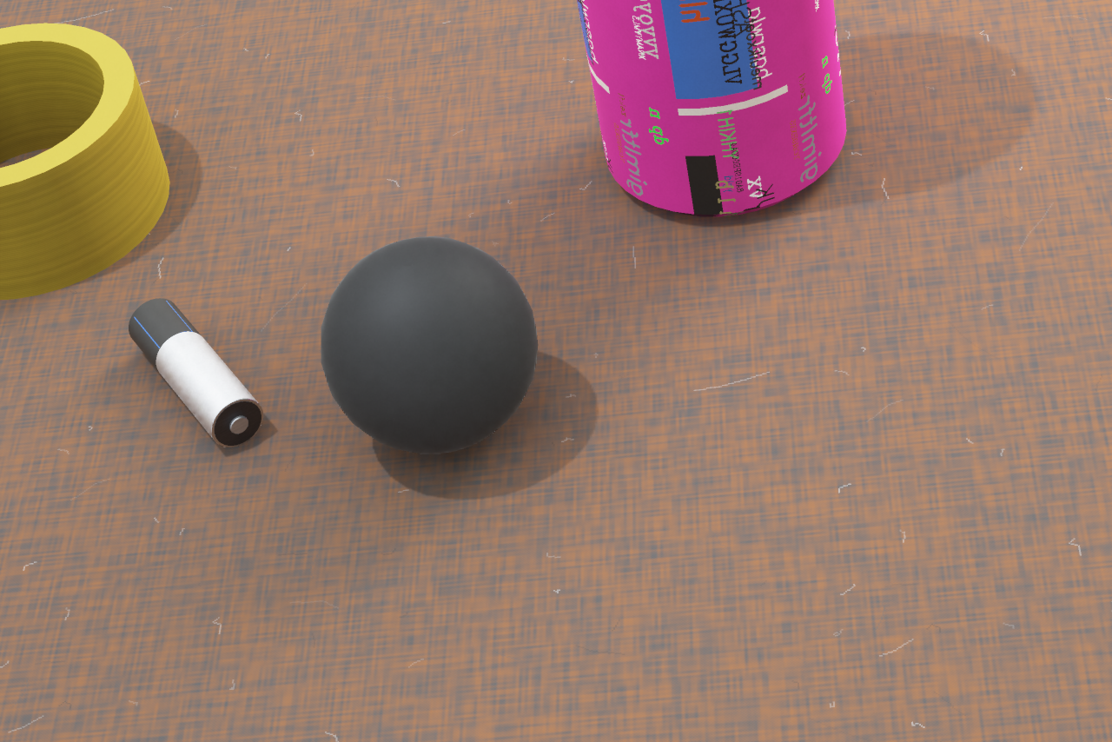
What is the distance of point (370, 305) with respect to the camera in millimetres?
755

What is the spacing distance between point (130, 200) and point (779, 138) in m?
0.229

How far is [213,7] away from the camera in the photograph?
3.292 ft

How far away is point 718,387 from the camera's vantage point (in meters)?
0.797

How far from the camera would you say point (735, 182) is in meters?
0.841

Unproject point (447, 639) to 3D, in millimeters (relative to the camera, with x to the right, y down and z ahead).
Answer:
(-31, 78, 736)

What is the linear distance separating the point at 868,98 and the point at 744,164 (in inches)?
3.13

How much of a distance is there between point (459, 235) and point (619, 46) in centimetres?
9.7

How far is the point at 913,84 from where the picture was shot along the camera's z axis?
0.895 metres

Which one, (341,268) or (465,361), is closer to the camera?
(465,361)

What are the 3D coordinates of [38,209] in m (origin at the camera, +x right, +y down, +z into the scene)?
(-0.175, -0.055, 0.864)

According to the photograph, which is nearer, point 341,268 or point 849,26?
point 341,268

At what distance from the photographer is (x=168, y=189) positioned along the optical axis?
0.918 metres

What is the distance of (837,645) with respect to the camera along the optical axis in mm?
712

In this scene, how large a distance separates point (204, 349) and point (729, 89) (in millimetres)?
189

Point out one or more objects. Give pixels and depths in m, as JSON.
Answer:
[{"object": "ball", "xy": [428, 345], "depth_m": 0.748}]

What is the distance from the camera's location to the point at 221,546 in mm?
779

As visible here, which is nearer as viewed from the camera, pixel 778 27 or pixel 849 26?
pixel 778 27
